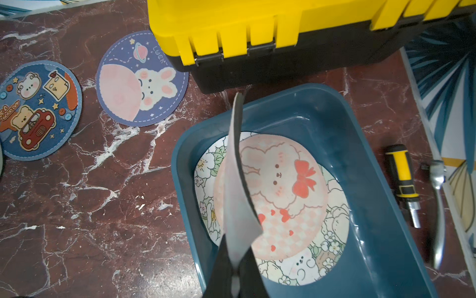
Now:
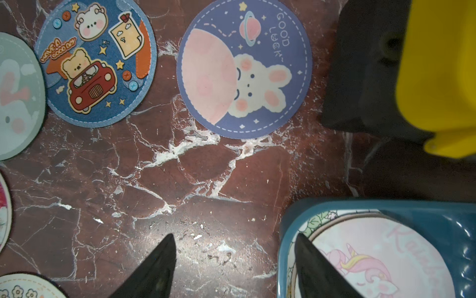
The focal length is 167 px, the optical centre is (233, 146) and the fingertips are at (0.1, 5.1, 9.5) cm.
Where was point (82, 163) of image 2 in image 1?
[40, 187]
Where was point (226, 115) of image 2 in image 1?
[139, 111]
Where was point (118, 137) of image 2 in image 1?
[64, 157]
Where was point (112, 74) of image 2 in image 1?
[51, 115]
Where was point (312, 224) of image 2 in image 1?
[217, 161]
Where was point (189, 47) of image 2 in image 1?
[102, 77]
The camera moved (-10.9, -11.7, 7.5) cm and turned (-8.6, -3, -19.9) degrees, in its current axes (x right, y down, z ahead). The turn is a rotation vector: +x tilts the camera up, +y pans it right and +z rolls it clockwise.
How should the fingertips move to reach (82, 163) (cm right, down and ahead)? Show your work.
In image 1: (40, 187)
Lens distortion: small
Corrected for the turn = (40, 187) rotated by (8.6, 3, 19.9) degrees = (60, 98)
Disparity in y = 98 - 163 = -65 px
Pixels from centre = 98 - 146 = -48 px
Depth = (focal length * move down - pixels from centre * move ahead) / disparity = (167 * (-11.7) - (-48) * 7.5) / (-65) = (-1953.9 - (-360)) / (-65) = -1593.9 / (-65) = 24.5 cm
Right of the camera: about -22.1 cm
Down from the camera: about 2.3 cm
Offset = (right, down, depth) - fingertips = (-22.1, 2.3, 24.5) - (0.1, 5.1, 9.5) = (-22.2, -2.8, 15.0) cm
Would closing now pinch that exact spot? no
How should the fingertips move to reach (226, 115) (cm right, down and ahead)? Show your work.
In image 1: (139, 111)
Lens distortion: small
Corrected for the turn = (139, 111) rotated by (8.6, 3, 19.9) degrees = (167, 56)
Disparity in x = 167 - 226 = -59 px
Pixels from centre = 167 - 233 = -66 px
Depth = (focal length * move right - pixels from centre * move ahead) / disparity = (167 * (-10.9) - (-66) * 7.5) / (-59) = (-1820.3 - (-495)) / (-59) = -1325.3 / (-59) = 22.5 cm
Right of the camera: about -1.0 cm
Down from the camera: about -3.9 cm
Offset = (right, down, depth) - fingertips = (-1.0, -3.9, 22.5) - (0.1, 5.1, 9.5) = (-1.1, -9.0, 13.0) cm
Would closing now pinch that exact spot? no
